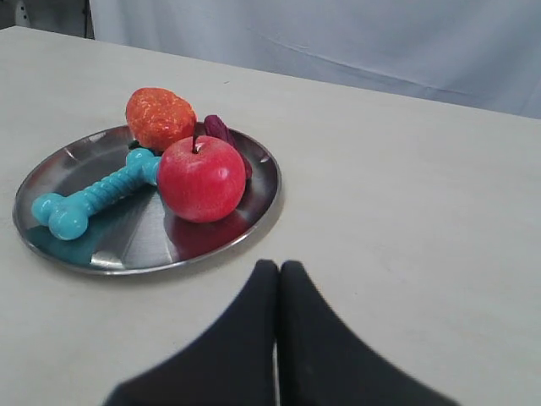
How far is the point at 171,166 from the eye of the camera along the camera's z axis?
37.3 centimetres

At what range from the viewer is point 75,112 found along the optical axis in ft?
1.959

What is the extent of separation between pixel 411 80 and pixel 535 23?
262mm

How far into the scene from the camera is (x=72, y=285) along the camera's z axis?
1.131 ft

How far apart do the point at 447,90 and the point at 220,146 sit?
30.25 inches

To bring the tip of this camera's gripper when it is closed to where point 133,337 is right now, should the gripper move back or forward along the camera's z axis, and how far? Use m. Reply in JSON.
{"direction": "forward", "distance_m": 0.185}

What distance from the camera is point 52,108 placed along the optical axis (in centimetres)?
60.4

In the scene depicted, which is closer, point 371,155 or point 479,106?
point 371,155

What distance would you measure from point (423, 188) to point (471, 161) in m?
0.090

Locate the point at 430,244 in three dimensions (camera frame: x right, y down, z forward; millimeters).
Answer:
(149, 54, 388)

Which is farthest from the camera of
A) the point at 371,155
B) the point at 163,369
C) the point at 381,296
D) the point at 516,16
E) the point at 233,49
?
the point at 233,49

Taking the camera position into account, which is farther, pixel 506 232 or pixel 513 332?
pixel 506 232

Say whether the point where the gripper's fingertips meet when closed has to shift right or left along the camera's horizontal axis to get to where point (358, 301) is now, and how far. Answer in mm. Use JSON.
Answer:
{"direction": "right", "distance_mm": 69}

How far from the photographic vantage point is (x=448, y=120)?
23.14 inches

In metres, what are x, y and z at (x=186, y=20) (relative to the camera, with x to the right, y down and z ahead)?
(-0.224, -0.443, 1.125)

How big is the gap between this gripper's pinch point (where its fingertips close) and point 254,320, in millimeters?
39

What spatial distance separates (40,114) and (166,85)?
187 mm

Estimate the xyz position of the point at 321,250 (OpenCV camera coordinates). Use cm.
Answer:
(4.7, 5.9, 37.9)

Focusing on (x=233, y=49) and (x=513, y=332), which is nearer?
(x=513, y=332)

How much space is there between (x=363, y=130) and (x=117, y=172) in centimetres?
31.9

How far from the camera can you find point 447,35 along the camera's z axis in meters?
0.916

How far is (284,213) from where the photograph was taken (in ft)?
1.380

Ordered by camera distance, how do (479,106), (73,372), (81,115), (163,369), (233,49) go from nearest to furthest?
(163,369)
(73,372)
(81,115)
(479,106)
(233,49)

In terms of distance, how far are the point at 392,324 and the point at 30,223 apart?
13.01 inches

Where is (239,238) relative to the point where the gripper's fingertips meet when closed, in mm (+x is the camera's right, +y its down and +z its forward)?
(-28, 13, 250)

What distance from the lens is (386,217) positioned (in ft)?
1.368

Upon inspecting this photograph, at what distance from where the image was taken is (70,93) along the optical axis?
64.8cm
